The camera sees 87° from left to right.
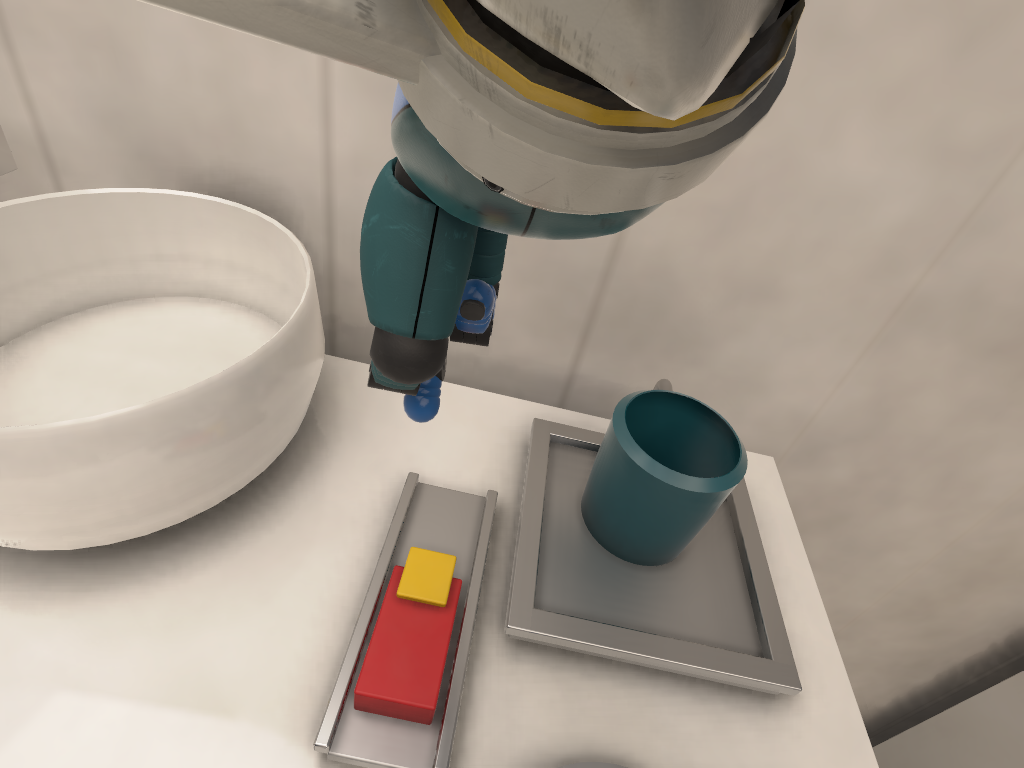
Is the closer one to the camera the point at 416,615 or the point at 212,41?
the point at 416,615

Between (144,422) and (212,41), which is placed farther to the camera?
(212,41)

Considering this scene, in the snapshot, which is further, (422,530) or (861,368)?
(861,368)

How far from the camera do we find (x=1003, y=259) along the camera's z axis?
20.40 inches

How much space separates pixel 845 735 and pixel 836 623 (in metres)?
0.628

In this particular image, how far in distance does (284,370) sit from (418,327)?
309 mm

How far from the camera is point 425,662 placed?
1.166 feet

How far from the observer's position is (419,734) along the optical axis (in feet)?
1.155

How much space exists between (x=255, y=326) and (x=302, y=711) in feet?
1.239

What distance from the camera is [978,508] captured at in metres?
0.729

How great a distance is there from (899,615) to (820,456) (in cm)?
43.2

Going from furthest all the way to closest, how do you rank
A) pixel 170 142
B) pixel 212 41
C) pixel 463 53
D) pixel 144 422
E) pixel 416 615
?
pixel 170 142 → pixel 212 41 → pixel 416 615 → pixel 144 422 → pixel 463 53

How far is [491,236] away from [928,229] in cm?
51.0

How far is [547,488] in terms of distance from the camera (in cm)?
52.3

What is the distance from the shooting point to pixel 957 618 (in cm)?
89.1

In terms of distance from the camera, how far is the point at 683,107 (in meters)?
0.062

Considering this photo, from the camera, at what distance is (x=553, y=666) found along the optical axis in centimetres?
41.3

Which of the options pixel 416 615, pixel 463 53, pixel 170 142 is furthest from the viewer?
pixel 170 142

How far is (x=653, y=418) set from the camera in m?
0.506

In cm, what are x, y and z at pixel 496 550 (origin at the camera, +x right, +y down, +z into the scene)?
(-1.4, 14.7, 47.8)

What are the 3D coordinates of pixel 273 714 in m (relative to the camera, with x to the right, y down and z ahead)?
(-0.156, 0.216, 0.355)

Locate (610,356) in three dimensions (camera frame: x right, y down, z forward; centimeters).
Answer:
(11.7, -3.3, 64.4)

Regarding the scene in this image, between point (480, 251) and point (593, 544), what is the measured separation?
0.348m
